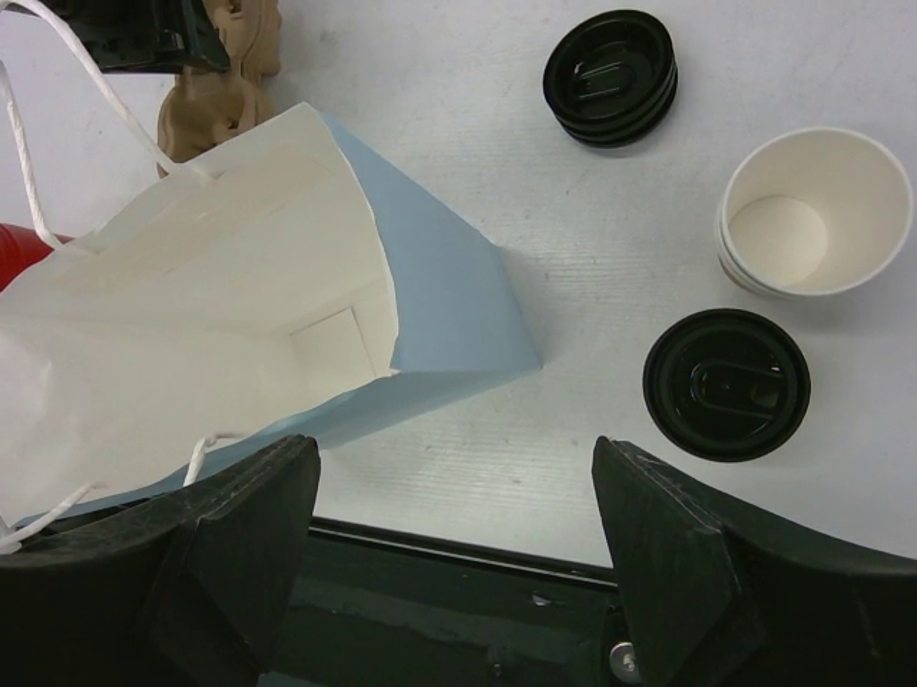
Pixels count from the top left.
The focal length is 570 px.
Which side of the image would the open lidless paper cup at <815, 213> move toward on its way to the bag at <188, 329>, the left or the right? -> Left.
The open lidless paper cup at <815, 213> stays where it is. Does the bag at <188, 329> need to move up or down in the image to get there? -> Up.
